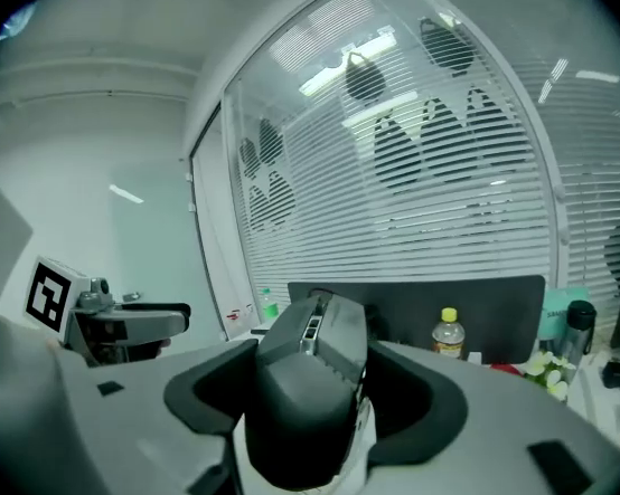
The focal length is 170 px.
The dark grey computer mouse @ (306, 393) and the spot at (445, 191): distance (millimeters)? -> 502
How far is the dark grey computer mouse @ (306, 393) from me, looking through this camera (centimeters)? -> 7
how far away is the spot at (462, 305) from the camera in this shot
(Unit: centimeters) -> 29
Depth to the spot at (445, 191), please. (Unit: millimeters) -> 353
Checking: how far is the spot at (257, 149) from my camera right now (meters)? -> 0.82
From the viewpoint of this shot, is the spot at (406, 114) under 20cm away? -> No
